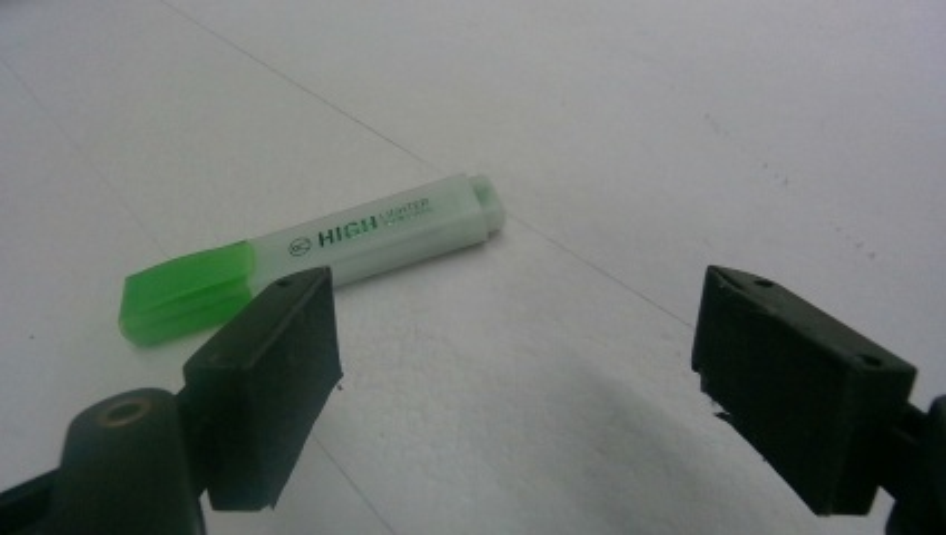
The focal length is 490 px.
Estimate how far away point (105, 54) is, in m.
0.27
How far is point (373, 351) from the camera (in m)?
0.14
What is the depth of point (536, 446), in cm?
12.3
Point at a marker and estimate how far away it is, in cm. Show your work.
Location: (438, 217)
Edge pixels: (121, 315), (496, 198)
Size in the image = √((496 − 121)² + (315 − 198)²) = 393 px
Physical size ≈ 11.9 cm
Depth = focal length × physical size / size in the image = 490 × 11.9 / 393 = 14.8 cm
